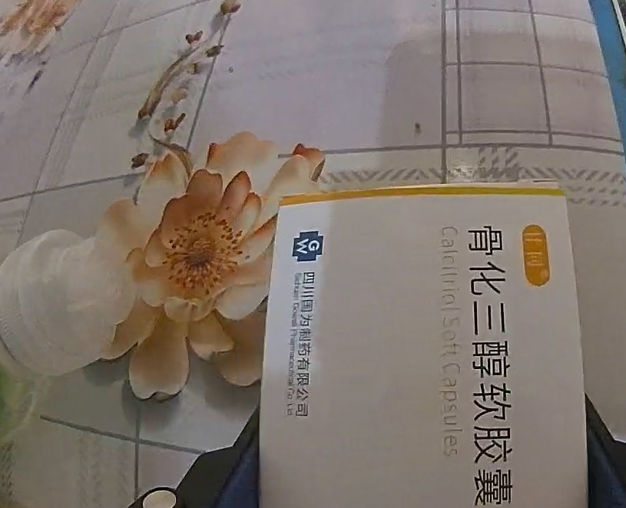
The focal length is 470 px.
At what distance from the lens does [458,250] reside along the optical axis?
99 millimetres

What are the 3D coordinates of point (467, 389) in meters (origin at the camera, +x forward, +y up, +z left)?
(0.087, -0.027, -0.030)

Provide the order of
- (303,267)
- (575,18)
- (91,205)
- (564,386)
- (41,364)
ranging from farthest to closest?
(91,205)
(575,18)
(41,364)
(303,267)
(564,386)

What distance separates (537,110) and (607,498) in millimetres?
126

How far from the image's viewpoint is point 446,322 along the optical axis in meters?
0.094

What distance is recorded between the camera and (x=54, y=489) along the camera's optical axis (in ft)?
0.492

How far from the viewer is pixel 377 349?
0.314 ft

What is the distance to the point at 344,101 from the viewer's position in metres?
0.165

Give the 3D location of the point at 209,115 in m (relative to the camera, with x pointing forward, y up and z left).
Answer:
(0.183, 0.055, 0.044)

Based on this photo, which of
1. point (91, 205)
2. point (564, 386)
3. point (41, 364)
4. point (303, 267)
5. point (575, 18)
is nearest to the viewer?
point (564, 386)

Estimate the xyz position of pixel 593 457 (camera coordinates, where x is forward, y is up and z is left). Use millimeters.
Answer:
(76, -41, -55)

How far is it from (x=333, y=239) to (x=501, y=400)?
52 millimetres

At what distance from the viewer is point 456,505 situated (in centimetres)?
7.8

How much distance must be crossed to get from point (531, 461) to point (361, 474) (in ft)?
0.112

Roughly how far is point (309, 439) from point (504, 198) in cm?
6.9

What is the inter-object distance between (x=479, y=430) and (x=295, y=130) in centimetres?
12.1

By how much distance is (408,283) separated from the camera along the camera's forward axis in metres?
0.099

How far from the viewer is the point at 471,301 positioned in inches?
3.71

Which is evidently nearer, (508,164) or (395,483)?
(395,483)

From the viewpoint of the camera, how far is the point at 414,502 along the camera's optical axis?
0.265 ft

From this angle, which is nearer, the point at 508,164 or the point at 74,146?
the point at 508,164

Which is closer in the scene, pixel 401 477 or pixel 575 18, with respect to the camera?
pixel 401 477
